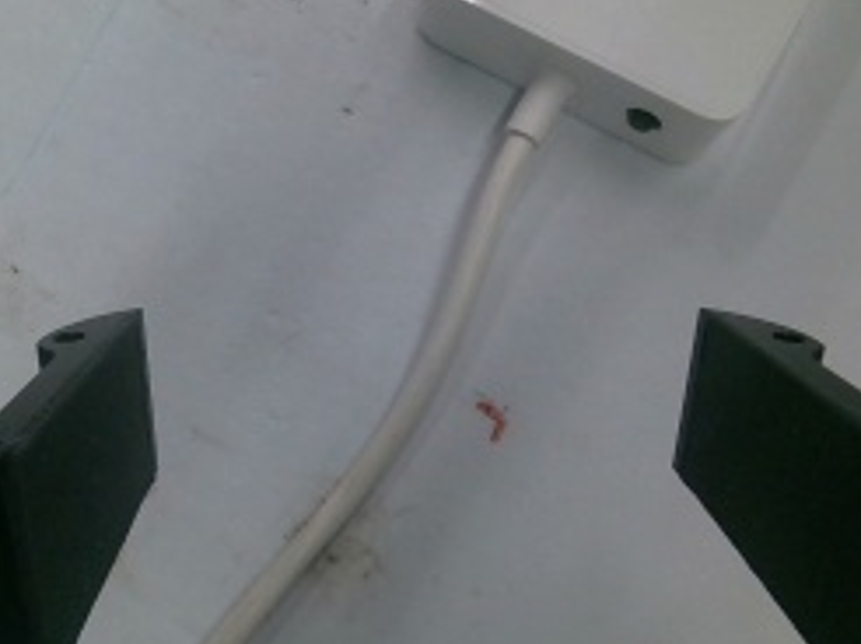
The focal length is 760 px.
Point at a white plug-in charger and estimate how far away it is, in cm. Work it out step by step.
Position in the image: (656, 12)
Opposite edges: (435, 45), (785, 45)
Size in the image = 785 - 435 = 350 px
Real size ~ 8.4 cm
Distance from the camera = focal length * real size / size in the image = 760 * 8.4 / 350 = 18.2 cm
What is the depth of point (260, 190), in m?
0.212
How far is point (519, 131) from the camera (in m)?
0.192
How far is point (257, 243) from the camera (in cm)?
21.0
